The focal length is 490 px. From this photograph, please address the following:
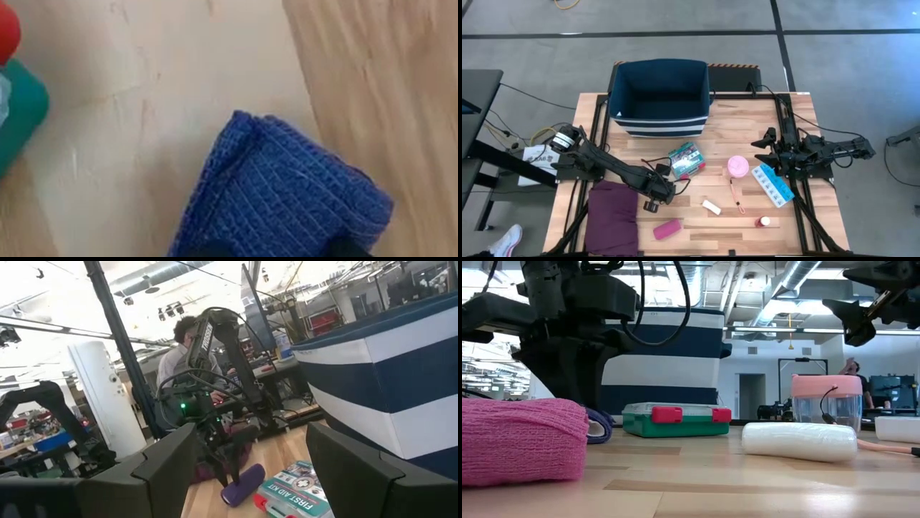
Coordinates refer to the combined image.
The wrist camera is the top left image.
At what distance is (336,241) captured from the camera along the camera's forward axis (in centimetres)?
10.2

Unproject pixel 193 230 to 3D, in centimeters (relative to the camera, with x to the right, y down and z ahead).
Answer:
(-0.9, 2.5, 11.7)

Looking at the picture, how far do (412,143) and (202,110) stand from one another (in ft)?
0.194

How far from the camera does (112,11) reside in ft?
0.478

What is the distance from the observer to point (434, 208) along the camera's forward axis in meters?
0.133

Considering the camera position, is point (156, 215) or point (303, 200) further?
point (156, 215)

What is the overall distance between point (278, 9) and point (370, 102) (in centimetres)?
3.6

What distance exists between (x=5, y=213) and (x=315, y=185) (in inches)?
3.88

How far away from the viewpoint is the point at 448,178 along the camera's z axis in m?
0.132

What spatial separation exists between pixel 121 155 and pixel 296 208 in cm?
6.0

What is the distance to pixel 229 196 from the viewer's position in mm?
115

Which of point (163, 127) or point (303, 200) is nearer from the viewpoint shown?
point (303, 200)

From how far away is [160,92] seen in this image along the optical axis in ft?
0.472

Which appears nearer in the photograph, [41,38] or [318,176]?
[318,176]

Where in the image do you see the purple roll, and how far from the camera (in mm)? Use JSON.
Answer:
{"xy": [271, 241], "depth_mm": 110}

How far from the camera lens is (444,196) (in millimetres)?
132

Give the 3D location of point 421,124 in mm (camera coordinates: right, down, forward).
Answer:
(52, -1, 133)

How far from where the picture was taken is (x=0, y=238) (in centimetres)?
15.1
